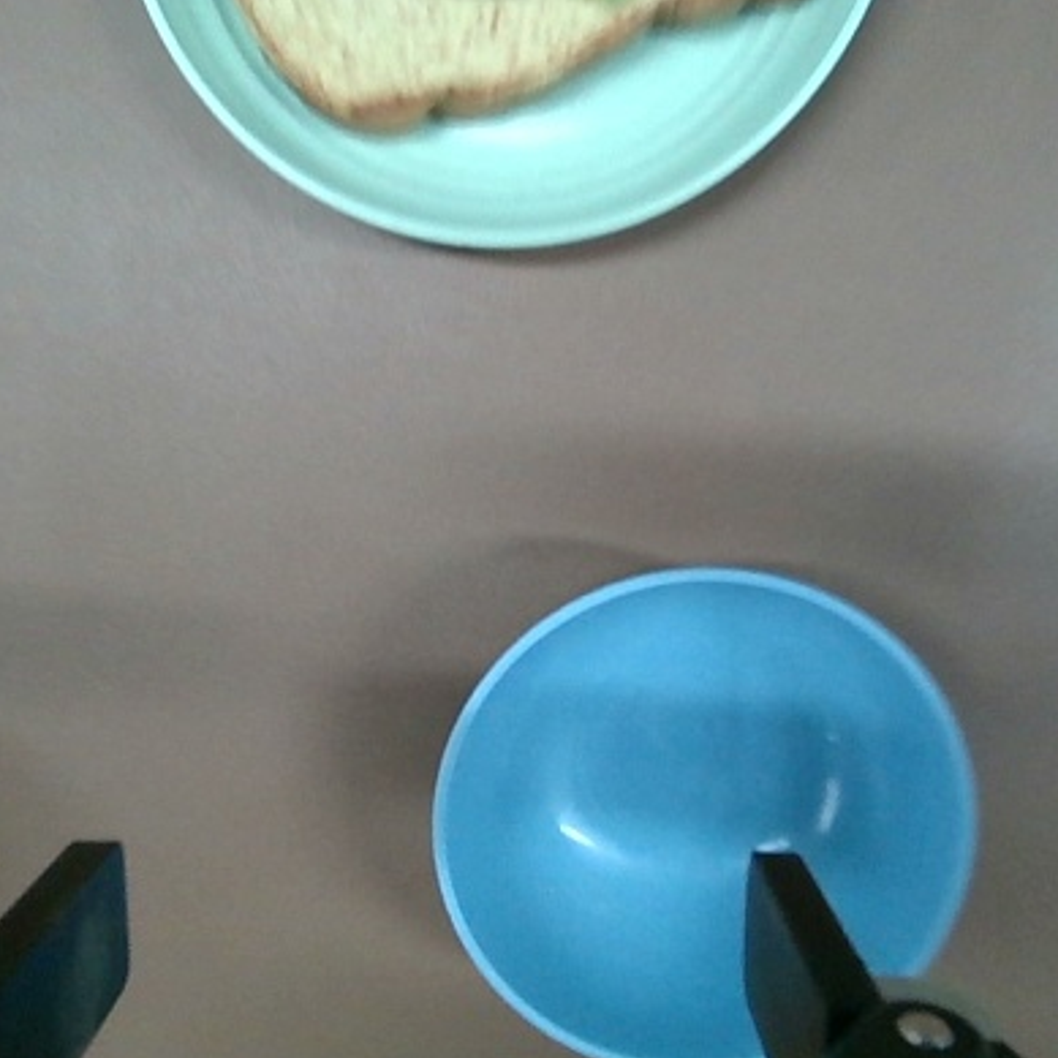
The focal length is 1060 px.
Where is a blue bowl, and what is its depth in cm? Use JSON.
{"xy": [697, 716], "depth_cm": 30.6}
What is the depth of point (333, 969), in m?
0.330
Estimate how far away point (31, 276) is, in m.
0.302
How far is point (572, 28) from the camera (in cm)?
26.6
